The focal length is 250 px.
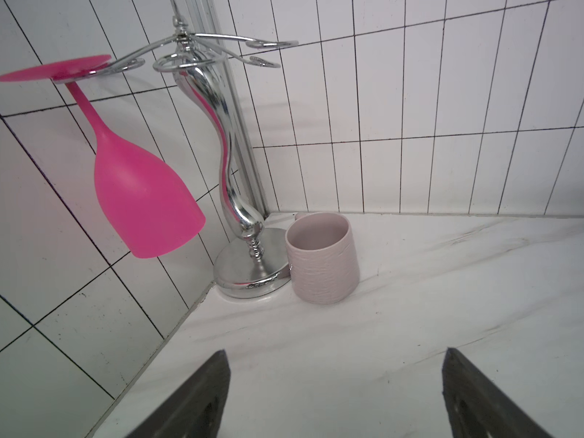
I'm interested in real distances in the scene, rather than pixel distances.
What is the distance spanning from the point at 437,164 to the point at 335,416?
1.317 feet

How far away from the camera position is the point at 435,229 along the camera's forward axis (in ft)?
1.29

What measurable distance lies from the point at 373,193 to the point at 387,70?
0.21 meters

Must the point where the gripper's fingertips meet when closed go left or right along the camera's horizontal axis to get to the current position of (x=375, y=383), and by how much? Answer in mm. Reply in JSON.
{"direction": "right", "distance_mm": 69}

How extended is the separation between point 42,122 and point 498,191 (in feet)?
2.11

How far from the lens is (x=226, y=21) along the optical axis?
1.439 feet

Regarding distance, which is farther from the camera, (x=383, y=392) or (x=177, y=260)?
(x=177, y=260)

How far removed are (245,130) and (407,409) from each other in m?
0.50

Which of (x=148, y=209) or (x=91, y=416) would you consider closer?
(x=148, y=209)

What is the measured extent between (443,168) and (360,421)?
397mm

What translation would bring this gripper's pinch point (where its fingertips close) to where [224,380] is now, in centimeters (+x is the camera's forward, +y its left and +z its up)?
(0.3, 3.9, -0.6)

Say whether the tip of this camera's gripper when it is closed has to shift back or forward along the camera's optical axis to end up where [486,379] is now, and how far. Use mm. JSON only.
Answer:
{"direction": "back", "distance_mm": 27}

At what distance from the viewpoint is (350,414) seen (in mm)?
219

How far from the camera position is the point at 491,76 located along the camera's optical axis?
33.3cm

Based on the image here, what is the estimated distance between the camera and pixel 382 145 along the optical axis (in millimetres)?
441

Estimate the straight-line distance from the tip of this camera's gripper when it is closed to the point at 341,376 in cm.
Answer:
18.9

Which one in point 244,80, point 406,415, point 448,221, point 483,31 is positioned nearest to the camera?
point 406,415

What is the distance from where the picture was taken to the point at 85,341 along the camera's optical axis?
328 millimetres

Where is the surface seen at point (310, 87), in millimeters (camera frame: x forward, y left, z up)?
(438, -36, 220)

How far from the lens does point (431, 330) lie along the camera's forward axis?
10.26 inches

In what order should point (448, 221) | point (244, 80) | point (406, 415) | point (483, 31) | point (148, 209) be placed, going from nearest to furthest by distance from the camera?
point (406, 415) < point (148, 209) < point (483, 31) < point (448, 221) < point (244, 80)

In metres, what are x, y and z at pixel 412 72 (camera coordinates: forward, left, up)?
(0.369, -0.193, 0.220)

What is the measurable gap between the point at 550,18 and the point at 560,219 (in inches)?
11.01

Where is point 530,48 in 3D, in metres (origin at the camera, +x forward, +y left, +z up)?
(0.302, -0.334, 0.226)

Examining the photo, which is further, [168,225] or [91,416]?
[91,416]

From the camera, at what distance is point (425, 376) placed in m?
0.23

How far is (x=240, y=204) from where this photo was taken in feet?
1.20
